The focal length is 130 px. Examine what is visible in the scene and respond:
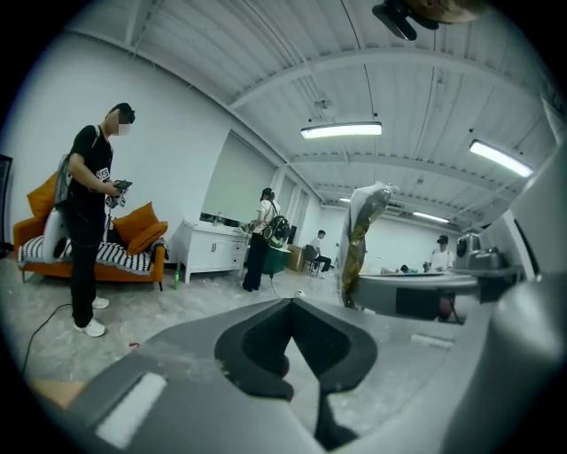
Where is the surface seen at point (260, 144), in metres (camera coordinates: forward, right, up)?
(2.484, -0.578, 1.825)

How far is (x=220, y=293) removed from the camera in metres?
1.528

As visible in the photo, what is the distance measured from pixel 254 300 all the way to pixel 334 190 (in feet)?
12.831

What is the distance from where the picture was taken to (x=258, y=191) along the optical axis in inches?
115.21

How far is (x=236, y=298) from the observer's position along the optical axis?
1559mm

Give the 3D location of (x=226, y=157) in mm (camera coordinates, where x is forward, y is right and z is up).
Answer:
(2080, -1107, 1332)

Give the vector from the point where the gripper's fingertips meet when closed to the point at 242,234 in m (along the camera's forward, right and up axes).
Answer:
(1.957, -0.744, 0.014)

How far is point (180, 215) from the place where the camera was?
162.2cm

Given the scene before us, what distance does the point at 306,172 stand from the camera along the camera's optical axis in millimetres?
3802

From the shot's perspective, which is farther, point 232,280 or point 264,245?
point 232,280

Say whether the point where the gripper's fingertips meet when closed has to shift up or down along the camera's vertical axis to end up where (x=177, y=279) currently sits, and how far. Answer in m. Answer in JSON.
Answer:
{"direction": "down", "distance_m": 0.503}

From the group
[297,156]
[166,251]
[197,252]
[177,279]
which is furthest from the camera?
[297,156]

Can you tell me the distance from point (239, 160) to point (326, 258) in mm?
3157

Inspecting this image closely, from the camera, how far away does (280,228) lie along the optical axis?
1.706 metres

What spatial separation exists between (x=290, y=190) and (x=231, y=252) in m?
2.656

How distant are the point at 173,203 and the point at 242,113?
1.809 metres

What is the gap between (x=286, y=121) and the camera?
1.952 m

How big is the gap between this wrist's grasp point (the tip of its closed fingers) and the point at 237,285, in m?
2.113

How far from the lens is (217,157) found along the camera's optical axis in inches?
72.83

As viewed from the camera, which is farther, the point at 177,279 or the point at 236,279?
the point at 236,279

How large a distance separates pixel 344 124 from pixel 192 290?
282.6 cm

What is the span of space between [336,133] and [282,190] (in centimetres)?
223.9

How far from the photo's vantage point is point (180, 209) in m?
1.604

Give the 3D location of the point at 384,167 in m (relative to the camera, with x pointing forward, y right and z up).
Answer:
(2.337, 2.032, 1.387)

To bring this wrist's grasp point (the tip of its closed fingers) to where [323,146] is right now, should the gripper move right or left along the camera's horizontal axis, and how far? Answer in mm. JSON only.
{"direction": "right", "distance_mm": 708}

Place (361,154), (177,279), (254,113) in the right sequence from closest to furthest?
(177,279), (254,113), (361,154)

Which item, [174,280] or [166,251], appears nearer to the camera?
[166,251]
